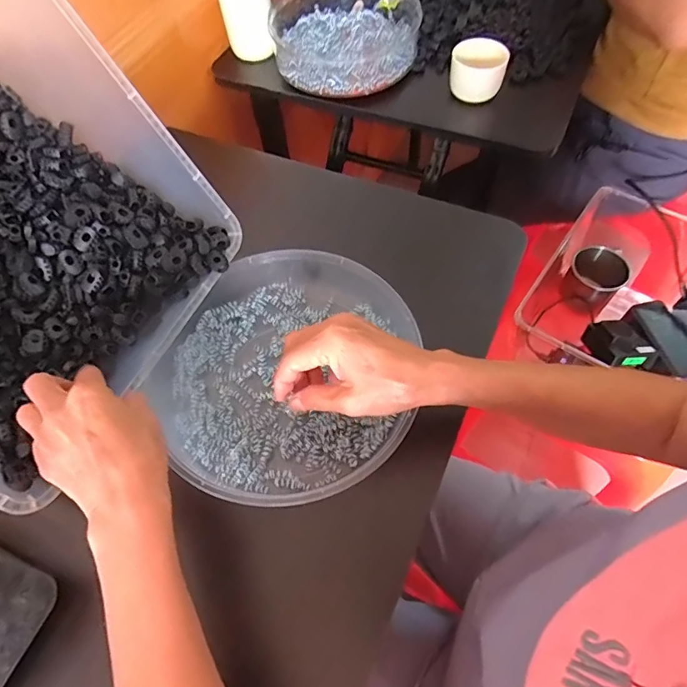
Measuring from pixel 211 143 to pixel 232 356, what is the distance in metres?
0.316

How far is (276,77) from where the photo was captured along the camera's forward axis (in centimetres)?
66.6

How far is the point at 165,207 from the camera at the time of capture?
45.6 centimetres

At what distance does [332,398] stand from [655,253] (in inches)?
27.28

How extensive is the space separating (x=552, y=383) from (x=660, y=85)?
0.648 metres

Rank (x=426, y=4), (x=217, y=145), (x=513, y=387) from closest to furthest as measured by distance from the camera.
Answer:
(x=513, y=387), (x=217, y=145), (x=426, y=4)

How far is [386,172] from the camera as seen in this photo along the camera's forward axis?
78.4 cm

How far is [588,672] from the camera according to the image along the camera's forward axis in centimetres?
22.3

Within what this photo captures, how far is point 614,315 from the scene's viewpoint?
788mm

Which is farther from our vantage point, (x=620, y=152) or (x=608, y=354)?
(x=620, y=152)

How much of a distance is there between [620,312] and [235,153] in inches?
25.58

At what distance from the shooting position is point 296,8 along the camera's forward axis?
0.717 meters

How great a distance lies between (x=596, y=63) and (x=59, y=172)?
772mm

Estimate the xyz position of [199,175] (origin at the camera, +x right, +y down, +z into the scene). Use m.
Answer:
(-0.128, -0.149, 0.420)

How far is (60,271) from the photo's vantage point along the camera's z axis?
40.6cm

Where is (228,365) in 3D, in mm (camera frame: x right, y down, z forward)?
(-106, 20, 435)

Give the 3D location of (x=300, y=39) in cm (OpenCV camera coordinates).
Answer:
(-5.9, -41.9, 65.3)

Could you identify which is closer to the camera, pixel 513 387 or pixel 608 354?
pixel 513 387

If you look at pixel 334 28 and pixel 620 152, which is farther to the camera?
pixel 620 152

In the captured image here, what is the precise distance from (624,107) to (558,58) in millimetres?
172

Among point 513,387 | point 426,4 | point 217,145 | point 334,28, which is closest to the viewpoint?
point 513,387

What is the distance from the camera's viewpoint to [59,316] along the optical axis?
15.84 inches

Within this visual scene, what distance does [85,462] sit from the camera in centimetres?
29.4
